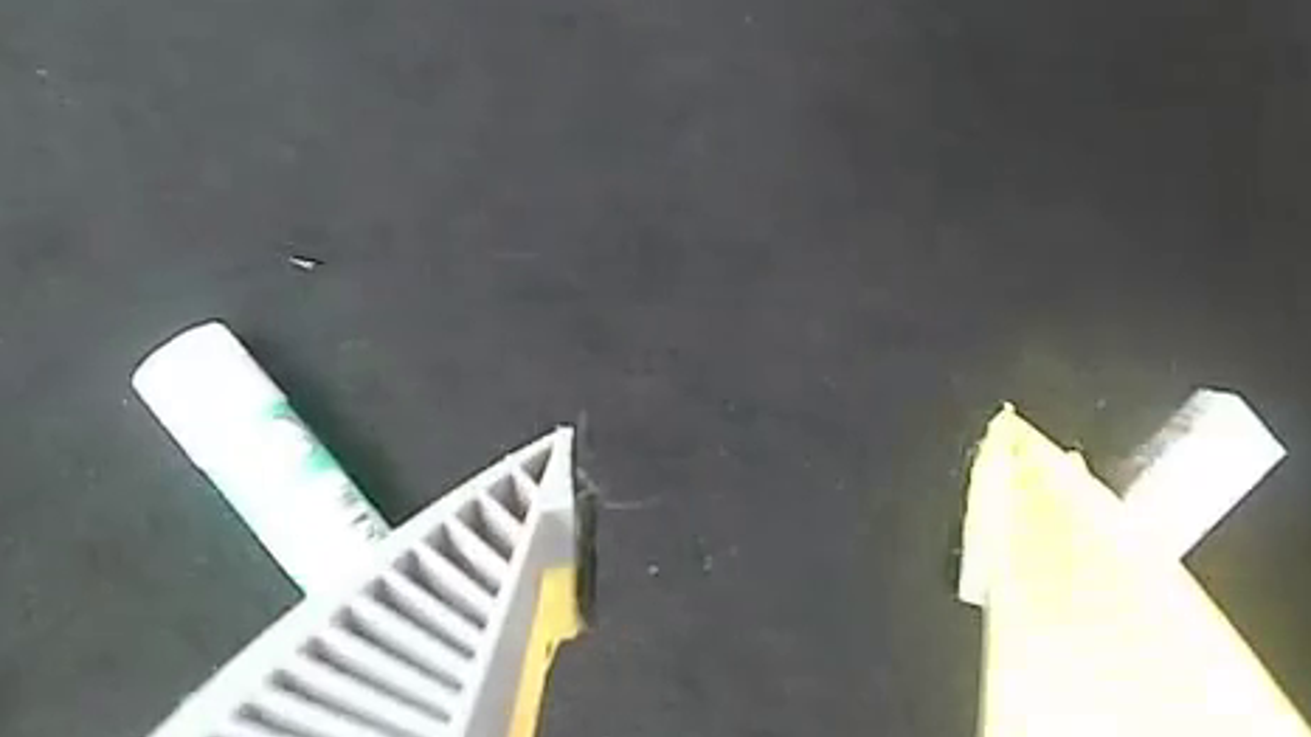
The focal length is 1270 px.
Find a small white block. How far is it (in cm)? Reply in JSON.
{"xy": [1199, 465], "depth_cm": 25.9}
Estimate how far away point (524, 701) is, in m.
0.107
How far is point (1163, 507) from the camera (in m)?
0.258
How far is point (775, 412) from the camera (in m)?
0.265
